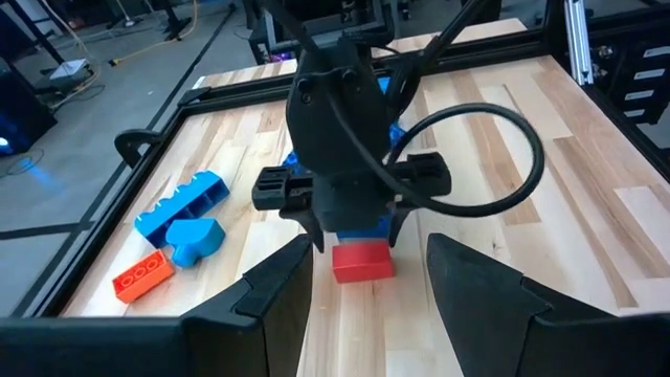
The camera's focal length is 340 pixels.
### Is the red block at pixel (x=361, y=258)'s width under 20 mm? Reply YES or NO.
NO

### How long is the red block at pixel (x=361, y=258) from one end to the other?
62 mm

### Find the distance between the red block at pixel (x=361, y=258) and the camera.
353 mm

